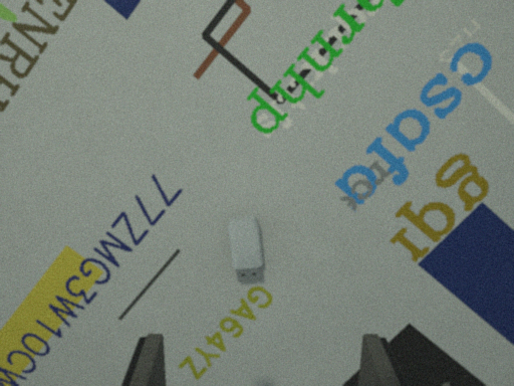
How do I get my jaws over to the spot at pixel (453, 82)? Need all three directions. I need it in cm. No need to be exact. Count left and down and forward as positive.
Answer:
(-10, -8, +12)
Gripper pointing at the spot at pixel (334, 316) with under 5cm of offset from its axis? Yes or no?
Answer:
No.
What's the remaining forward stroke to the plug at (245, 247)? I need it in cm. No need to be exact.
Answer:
11
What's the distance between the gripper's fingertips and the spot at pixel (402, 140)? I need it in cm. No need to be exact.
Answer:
15
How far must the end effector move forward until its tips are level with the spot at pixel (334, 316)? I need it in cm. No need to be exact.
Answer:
12
